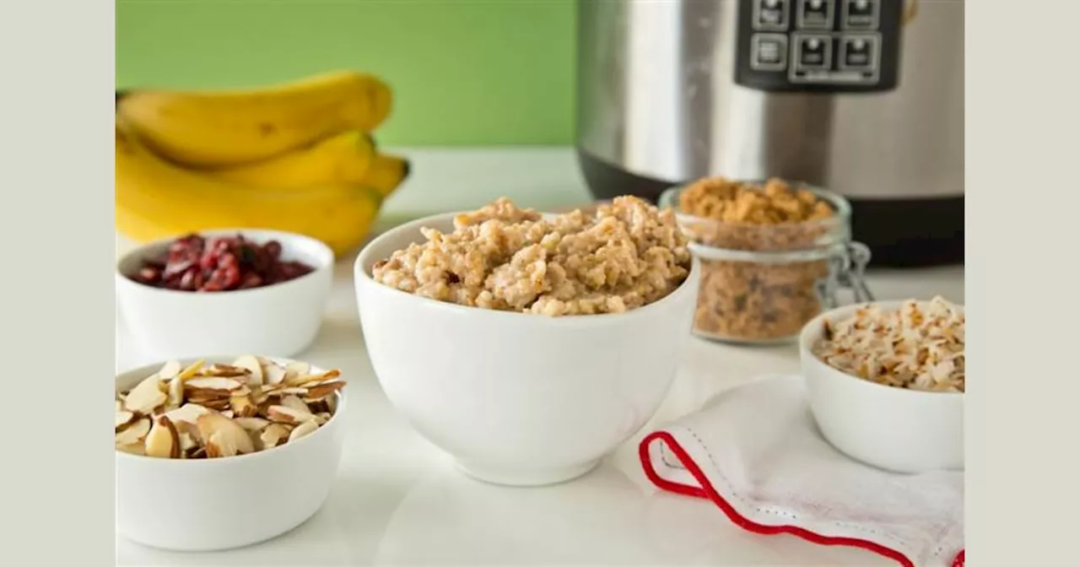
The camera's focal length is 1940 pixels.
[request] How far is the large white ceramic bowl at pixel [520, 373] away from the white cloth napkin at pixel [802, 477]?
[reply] Going straight from the large white ceramic bowl at pixel [520, 373] to the white cloth napkin at pixel [802, 477] covers 13.5cm.
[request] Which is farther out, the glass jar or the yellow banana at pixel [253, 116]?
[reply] Comparing the yellow banana at pixel [253, 116] and the glass jar, the more distant object is the yellow banana.
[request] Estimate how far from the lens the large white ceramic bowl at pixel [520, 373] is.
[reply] The distance from the camera to the large white ceramic bowl at pixel [520, 373] comes out to 76.0cm.
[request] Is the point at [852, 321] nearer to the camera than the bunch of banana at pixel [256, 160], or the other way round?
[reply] Between the bunch of banana at pixel [256, 160] and the point at [852, 321], the lens is nearest to the point at [852, 321].
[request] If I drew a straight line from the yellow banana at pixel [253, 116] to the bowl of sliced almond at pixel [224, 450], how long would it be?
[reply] The straight-line distance between the yellow banana at pixel [253, 116] and the bowl of sliced almond at pixel [224, 450] is 41.0cm.
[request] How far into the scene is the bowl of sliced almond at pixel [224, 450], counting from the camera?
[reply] From the viewpoint of this photo, the bowl of sliced almond at pixel [224, 450] is 75.3cm away.
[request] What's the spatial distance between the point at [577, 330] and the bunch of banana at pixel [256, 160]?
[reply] Measured point to point, the point at [577, 330] and the bunch of banana at pixel [256, 160] are 43.6cm apart.
